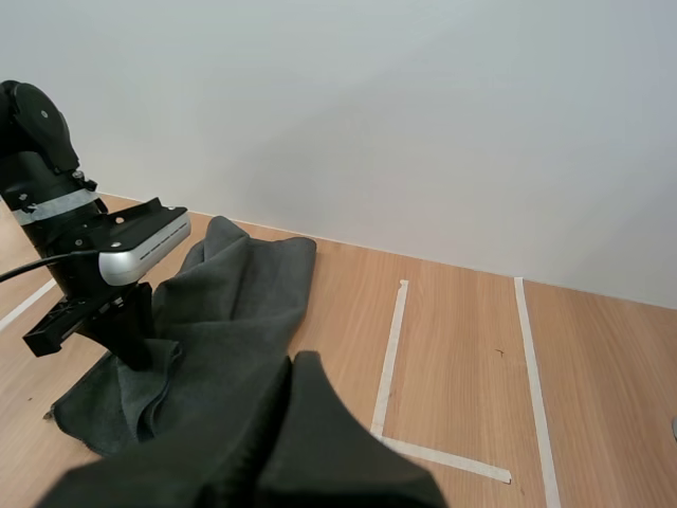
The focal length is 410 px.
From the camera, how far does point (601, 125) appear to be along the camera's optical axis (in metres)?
0.459

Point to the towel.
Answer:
(242, 296)

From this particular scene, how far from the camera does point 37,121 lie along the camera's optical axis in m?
0.309

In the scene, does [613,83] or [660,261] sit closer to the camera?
[613,83]

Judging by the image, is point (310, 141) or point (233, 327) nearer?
point (233, 327)

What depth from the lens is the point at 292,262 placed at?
587 millimetres

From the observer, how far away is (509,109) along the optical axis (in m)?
0.470

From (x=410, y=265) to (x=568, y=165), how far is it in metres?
0.243

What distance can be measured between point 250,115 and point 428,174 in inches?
9.88

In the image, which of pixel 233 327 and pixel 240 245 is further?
pixel 240 245

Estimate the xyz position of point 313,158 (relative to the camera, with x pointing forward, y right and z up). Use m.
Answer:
(0.566, -0.041, 0.136)

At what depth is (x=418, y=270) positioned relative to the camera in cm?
60.4

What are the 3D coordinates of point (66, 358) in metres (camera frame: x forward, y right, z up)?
(0.439, -0.300, -0.110)

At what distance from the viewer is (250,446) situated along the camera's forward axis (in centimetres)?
6.6

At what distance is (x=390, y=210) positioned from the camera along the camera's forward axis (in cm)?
58.8

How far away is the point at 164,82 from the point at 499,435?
59.0 cm

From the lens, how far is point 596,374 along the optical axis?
1.559ft

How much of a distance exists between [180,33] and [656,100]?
551 mm
